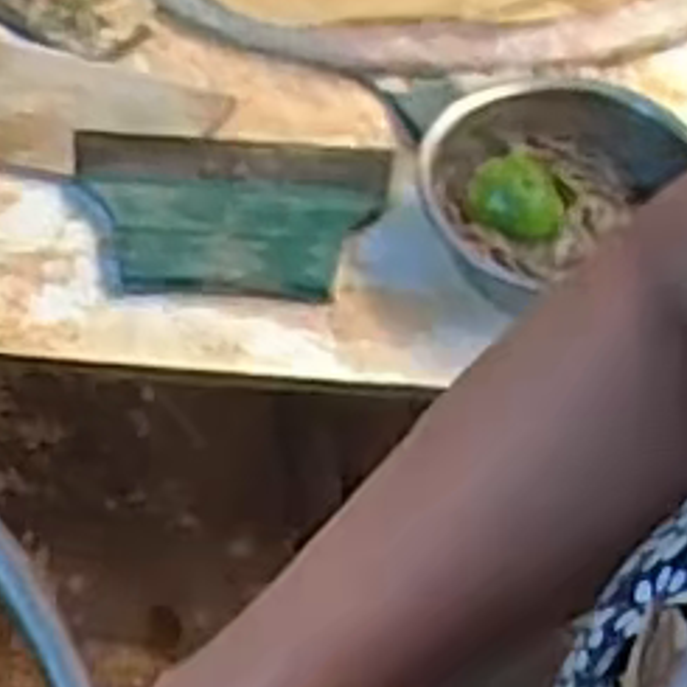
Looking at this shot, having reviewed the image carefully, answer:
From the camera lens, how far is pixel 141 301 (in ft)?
2.90

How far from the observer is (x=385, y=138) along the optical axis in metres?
0.98

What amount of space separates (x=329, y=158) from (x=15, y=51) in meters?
0.22

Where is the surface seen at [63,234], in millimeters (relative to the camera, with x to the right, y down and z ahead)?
(-166, -64, 916)

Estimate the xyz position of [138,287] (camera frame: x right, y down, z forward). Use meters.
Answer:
(-0.117, -0.032, 0.892)

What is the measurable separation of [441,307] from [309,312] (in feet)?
0.25

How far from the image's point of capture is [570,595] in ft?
1.55

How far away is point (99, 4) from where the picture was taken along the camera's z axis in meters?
1.03

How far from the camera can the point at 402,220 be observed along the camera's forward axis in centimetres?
93.6

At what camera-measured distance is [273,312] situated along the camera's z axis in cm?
89.0

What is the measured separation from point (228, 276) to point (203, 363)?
55mm

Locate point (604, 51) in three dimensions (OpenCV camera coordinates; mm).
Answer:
(167, -188, 1017)

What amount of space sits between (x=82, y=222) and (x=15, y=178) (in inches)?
2.25

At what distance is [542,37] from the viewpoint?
1012mm

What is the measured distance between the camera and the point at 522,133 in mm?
951

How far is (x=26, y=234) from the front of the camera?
91.6 centimetres

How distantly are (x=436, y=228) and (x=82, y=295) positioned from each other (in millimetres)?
211
